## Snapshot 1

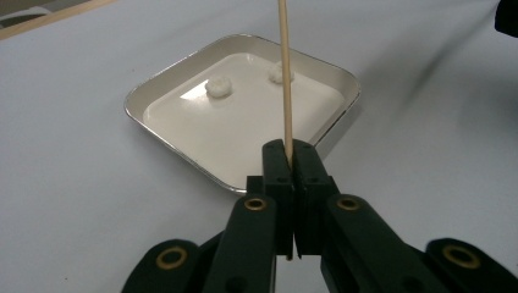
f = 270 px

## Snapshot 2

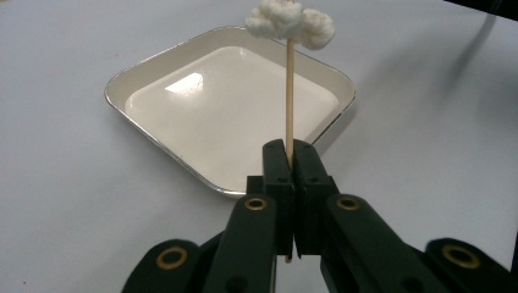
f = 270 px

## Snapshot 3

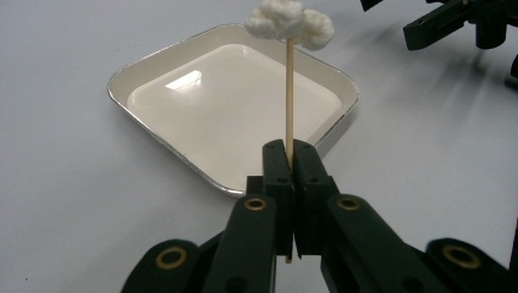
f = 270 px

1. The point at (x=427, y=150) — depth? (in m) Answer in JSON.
{"result_m": 0.202}
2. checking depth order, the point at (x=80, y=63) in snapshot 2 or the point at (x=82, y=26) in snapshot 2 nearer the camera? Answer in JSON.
{"result": "point at (x=80, y=63) in snapshot 2"}
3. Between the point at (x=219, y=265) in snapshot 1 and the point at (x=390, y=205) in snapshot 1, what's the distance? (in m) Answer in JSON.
{"result_m": 0.146}
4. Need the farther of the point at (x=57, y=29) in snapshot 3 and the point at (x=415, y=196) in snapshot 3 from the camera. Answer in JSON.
{"result": "point at (x=57, y=29) in snapshot 3"}
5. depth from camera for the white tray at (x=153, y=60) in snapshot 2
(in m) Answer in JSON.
{"result_m": 0.216}
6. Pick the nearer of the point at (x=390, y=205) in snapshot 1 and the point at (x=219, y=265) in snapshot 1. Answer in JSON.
{"result": "point at (x=219, y=265) in snapshot 1"}
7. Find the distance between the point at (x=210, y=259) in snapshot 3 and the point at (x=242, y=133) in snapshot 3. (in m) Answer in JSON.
{"result_m": 0.132}
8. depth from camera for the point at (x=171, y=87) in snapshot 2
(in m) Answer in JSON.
{"result_m": 0.220}
